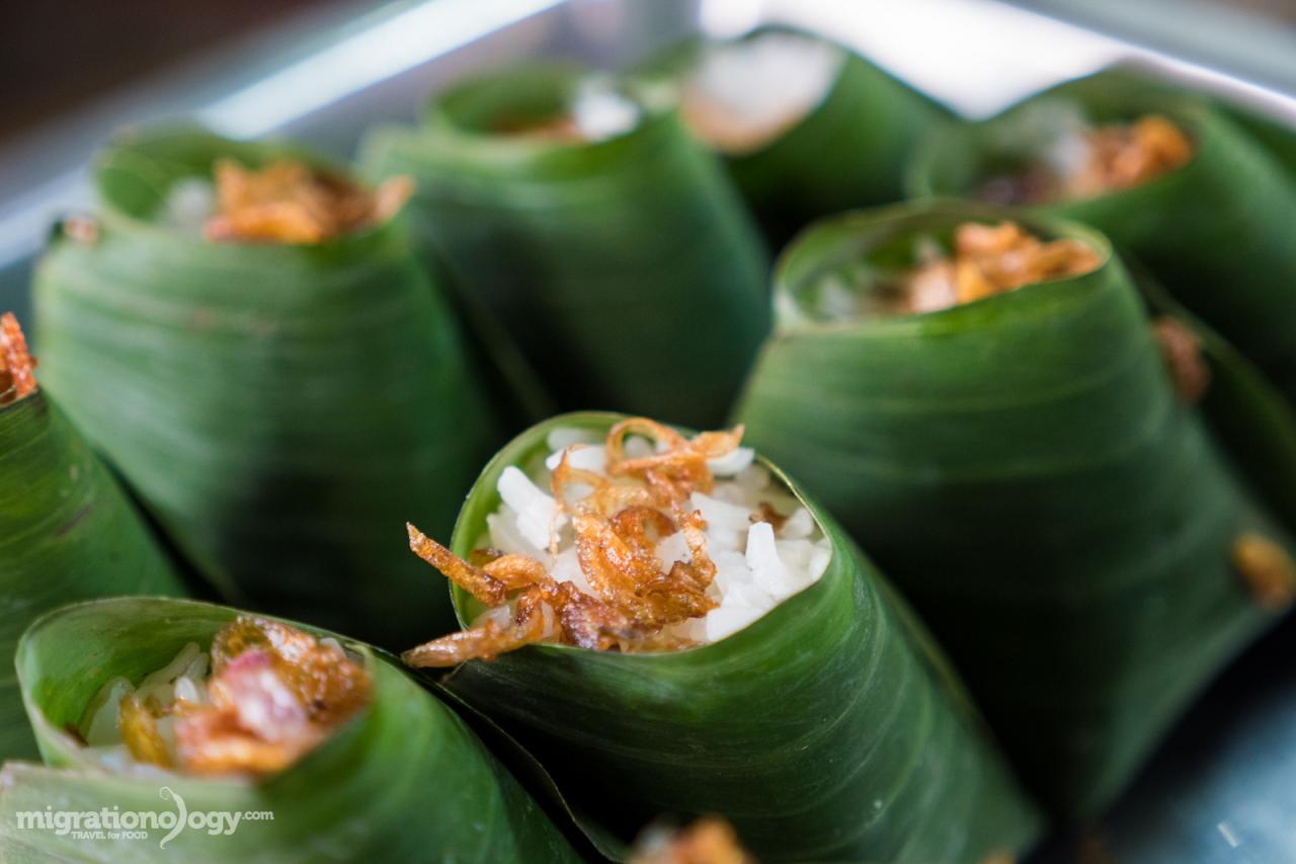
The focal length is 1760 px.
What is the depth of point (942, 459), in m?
0.24
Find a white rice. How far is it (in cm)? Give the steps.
Pixel: (727, 532)
Edge pixels: (502, 503), (826, 560)
Size in pixels = √((826 - 502)² + (560 - 503)²) = 329 px
True size ≈ 3.8 cm
Depth = focal length · true size / size in pixels = 1760 · 3.8 / 329 = 20.3 cm
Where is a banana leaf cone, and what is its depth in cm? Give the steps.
Pixel: (759, 719)
Edge pixels: (412, 651), (1035, 812)
Size in pixels = √((1035 - 412)² + (812 - 651)²) = 643 px
True size ≈ 7.6 cm
Depth = focal length · true size / size in pixels = 1760 · 7.6 / 643 = 20.8 cm
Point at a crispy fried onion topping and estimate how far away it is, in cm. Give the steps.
Pixel: (600, 555)
Edge pixels: (411, 664), (740, 439)
Size in pixels = √((740 - 411)² + (664 - 439)²) = 399 px
True size ≈ 4.5 cm
Depth = focal length · true size / size in pixels = 1760 · 4.5 / 399 = 19.8 cm
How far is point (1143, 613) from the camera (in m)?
0.26
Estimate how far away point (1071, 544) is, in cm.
25.3
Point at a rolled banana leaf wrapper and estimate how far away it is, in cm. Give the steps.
Pixel: (264, 370)
Edge pixels: (116, 144), (448, 627)
Size in pixels = √((448 - 116)² + (627 - 144)²) = 586 px
True size ≈ 9.1 cm
Depth = focal length · true size / size in pixels = 1760 · 9.1 / 586 = 27.3 cm
